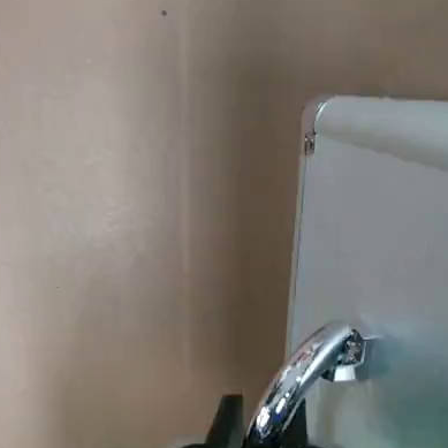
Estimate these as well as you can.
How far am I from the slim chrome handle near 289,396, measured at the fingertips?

1.9 centimeters

